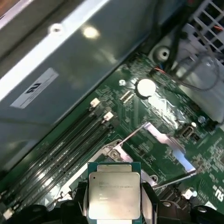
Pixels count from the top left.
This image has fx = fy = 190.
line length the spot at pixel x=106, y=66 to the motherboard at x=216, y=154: 158 mm
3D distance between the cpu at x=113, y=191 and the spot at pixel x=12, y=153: 107 mm
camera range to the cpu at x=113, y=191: 144 mm
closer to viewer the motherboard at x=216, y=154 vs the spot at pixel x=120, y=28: the spot at pixel x=120, y=28
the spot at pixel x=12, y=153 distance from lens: 177 mm
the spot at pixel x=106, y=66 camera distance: 186 mm
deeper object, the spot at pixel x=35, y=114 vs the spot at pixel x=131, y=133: the spot at pixel x=131, y=133
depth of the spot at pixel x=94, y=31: 104 mm
